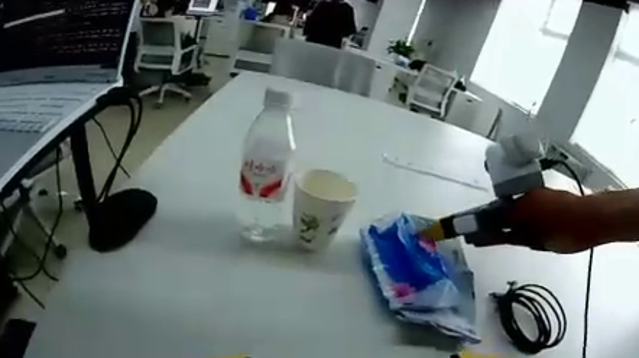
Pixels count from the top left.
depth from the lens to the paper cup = 32.0 centimetres.
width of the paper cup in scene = 6.2 centimetres.
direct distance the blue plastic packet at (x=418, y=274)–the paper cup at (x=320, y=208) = 13.2 centimetres.
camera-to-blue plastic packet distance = 33.7 centimetres.
